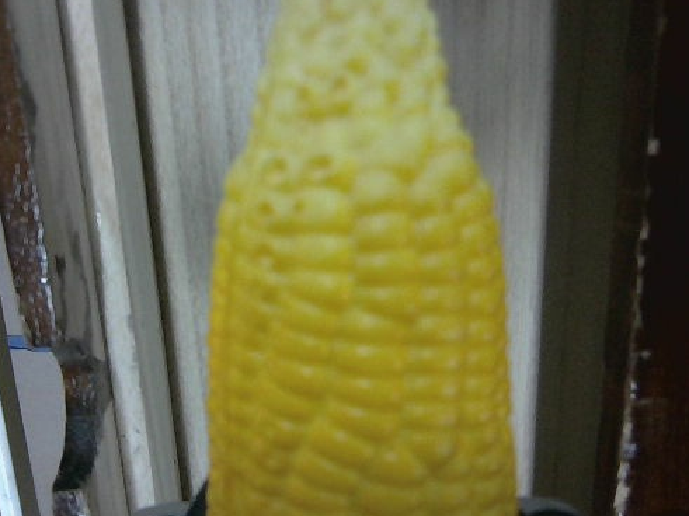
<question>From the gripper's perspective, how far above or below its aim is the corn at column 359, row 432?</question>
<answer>up: 0.032 m</answer>
